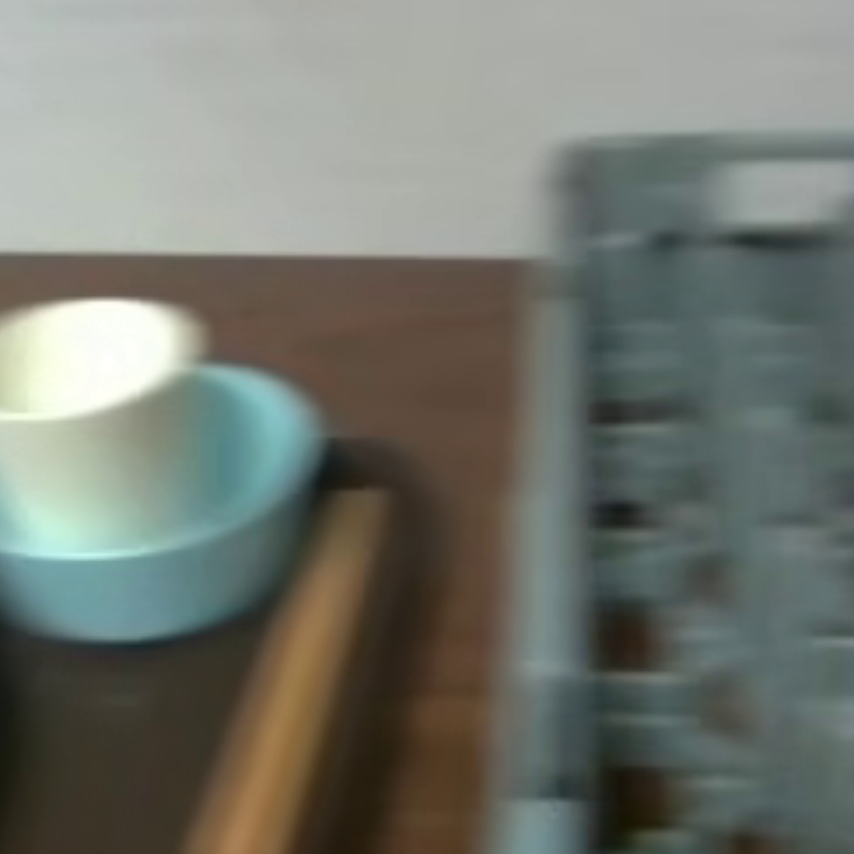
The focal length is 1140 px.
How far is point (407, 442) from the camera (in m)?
0.461
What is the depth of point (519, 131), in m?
0.587
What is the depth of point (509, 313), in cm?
55.6
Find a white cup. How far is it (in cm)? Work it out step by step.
Pixel: (64, 379)
Edge pixels: (66, 302), (66, 551)
Span in the image = 551 - 302 = 249 px
Physical span ~ 8.3 cm
Distance from the camera = focal length * physical span / span in the image = 1140 * 8.3 / 249 = 38.0 cm
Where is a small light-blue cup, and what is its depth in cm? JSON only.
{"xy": [159, 589], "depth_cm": 34.9}
